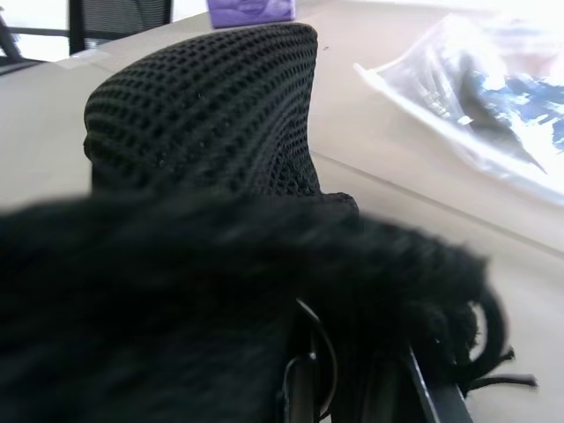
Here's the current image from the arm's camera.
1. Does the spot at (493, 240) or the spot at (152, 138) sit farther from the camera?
The spot at (493, 240)
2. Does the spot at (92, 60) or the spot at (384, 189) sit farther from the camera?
The spot at (92, 60)
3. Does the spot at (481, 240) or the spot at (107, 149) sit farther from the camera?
The spot at (481, 240)
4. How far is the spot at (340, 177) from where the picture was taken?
20.7 cm
